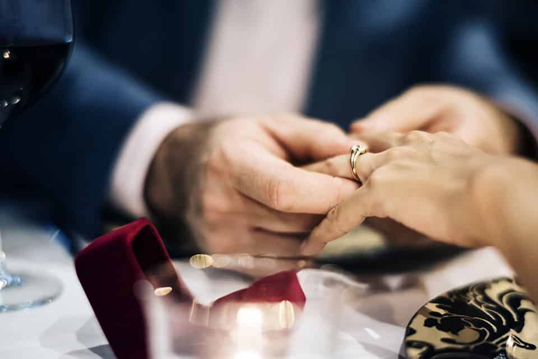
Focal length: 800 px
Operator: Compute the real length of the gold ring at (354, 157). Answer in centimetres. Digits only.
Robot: 2.0
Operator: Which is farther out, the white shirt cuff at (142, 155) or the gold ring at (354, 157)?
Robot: white shirt cuff
